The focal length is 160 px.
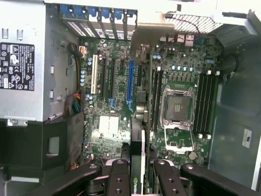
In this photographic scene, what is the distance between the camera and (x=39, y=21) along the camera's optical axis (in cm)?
21.6

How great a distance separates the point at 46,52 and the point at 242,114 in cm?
34.0

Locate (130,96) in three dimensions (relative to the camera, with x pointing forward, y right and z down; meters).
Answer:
(0.370, -0.001, -0.009)

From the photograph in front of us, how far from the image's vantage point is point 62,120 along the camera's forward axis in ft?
0.86

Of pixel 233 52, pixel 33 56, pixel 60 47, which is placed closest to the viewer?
pixel 33 56

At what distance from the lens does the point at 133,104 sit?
37.6cm

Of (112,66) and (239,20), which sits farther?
(112,66)

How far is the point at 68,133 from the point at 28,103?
0.08m

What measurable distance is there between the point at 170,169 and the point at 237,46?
0.30m

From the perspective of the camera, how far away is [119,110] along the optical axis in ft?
1.24

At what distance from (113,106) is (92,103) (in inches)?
1.95

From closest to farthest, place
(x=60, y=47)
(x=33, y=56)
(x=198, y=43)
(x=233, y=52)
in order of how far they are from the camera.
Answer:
(x=33, y=56)
(x=60, y=47)
(x=233, y=52)
(x=198, y=43)

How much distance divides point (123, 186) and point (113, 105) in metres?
0.30

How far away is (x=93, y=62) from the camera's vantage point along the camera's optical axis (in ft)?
1.15

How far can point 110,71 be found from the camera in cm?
36.9

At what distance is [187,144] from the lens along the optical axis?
39.1cm

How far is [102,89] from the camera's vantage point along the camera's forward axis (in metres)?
0.37

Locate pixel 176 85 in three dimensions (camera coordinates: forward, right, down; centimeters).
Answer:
(37.4, 10.8, -3.4)

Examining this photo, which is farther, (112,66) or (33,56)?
(112,66)

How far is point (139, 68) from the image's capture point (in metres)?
0.36

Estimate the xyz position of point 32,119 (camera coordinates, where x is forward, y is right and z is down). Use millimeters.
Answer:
(230, -142, 28)

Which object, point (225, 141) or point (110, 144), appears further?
point (110, 144)

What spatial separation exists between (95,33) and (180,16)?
175 millimetres
